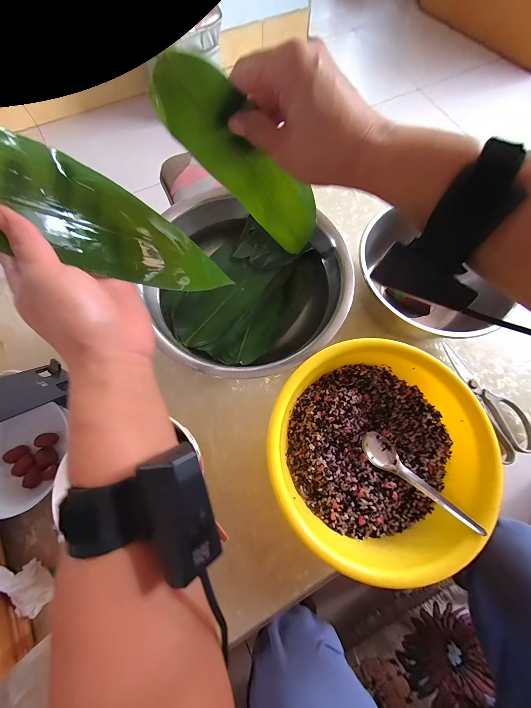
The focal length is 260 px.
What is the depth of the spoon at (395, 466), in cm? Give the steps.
Opposite edges: (369, 432), (484, 537)
Actual span across the view ≈ 20.4 cm
Span in the image = √((484 − 369)² + (537 − 432)²) = 156 px
Distance = focal length × actual span / span in the image = 260 × 20.4 / 156 = 34.0 cm
